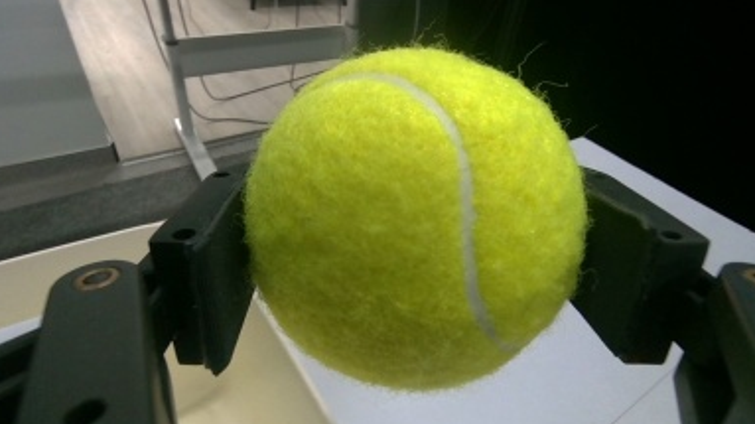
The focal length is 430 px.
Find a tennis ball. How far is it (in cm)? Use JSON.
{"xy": [414, 198], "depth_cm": 7.2}
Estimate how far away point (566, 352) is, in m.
0.36
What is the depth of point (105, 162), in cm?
159.3
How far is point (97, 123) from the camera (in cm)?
153.3
